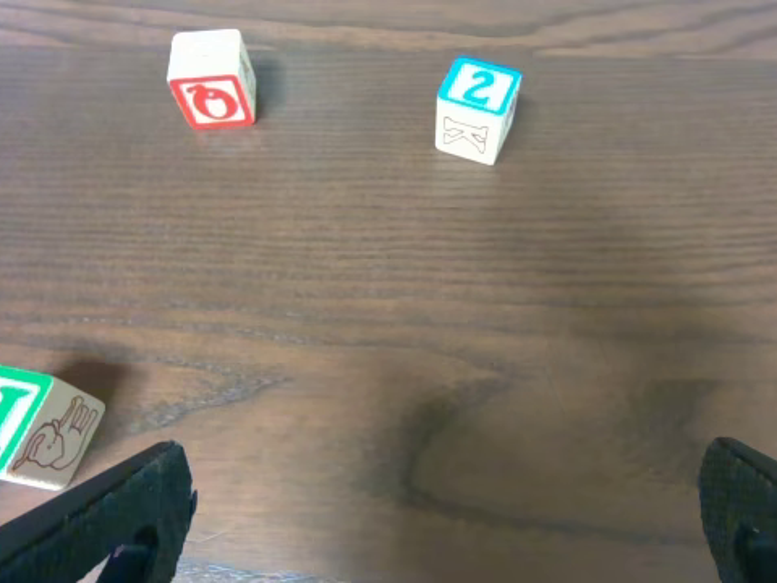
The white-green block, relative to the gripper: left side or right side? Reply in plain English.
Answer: Pretty sure it's left.
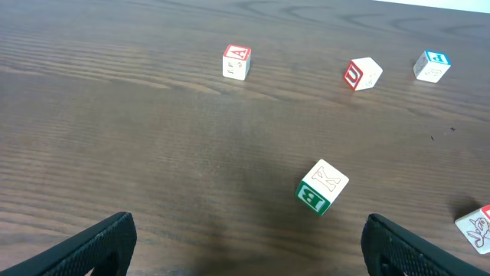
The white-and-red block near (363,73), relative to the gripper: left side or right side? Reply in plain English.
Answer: Pretty sure it's right.
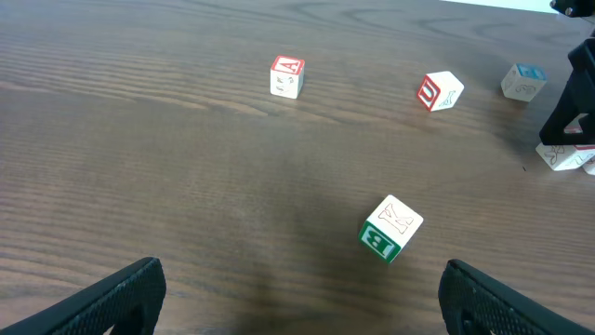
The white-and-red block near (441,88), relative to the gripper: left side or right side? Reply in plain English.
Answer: Pretty sure it's right.
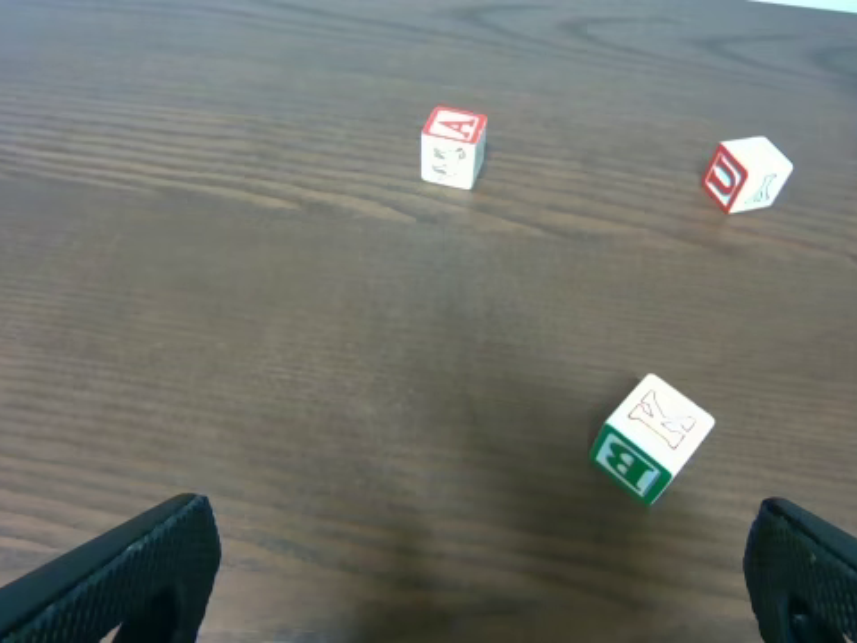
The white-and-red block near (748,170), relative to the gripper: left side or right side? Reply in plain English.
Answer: Pretty sure it's right.
